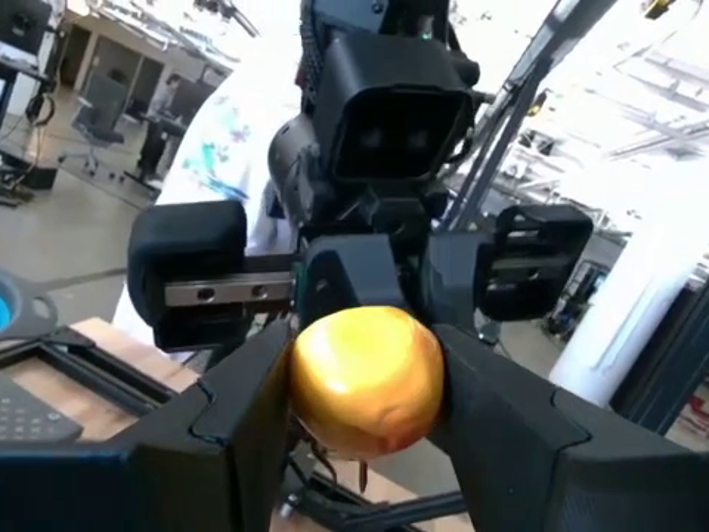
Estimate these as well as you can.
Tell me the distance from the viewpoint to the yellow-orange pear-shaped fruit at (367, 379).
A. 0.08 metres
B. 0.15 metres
A. 0.08 metres
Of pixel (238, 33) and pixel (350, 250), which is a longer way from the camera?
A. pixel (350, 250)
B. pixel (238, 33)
B. pixel (238, 33)
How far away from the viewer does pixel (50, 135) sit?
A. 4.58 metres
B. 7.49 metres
A. 4.58 metres
